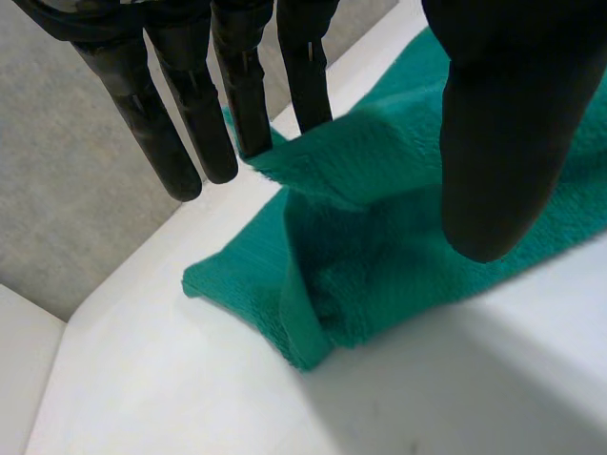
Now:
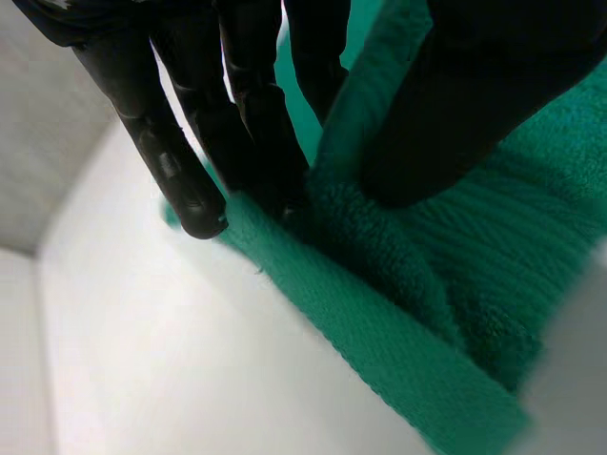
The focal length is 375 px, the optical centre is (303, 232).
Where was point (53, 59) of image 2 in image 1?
[138, 155]
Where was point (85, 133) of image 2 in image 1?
[145, 218]
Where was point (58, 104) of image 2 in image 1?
[130, 191]
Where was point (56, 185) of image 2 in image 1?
[106, 259]
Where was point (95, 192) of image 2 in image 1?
[135, 275]
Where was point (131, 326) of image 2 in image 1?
[112, 438]
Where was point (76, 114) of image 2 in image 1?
[142, 201]
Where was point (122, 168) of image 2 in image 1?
[163, 260]
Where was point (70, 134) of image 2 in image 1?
[132, 216]
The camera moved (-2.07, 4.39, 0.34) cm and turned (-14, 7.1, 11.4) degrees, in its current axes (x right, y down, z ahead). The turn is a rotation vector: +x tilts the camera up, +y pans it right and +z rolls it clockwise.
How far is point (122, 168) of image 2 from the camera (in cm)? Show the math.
Match in image 1: (163, 260)
Lens distortion: small
Corrected for the turn = (163, 260) rotated by (14, -7.1, -11.4) degrees = (106, 201)
Disparity in y = 201 - 168 = 33 px
Pixels from centre = 201 - 232 = -31 px
Depth = (focal length · move down - pixels from centre · move ahead) / disparity = (375 · 4.39 - (-31) · 0.34) / 33 = (1646.25 - (-10.54)) / 33 = 1656.79 / 33 = 50.2 cm
